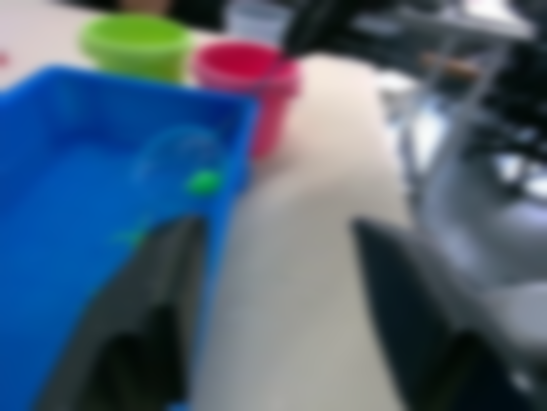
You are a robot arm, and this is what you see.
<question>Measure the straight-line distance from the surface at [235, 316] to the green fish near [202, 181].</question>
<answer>10.0 centimeters</answer>
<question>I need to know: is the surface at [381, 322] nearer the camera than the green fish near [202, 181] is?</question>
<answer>yes</answer>
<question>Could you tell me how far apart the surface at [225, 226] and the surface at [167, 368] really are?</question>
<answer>8.4 centimeters</answer>
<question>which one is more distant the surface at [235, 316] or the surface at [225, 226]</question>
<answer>the surface at [235, 316]</answer>
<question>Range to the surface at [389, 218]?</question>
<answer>30.0 centimeters</answer>
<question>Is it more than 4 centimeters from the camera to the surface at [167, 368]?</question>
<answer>yes</answer>
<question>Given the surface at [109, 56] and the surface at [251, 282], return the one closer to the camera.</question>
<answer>the surface at [251, 282]</answer>
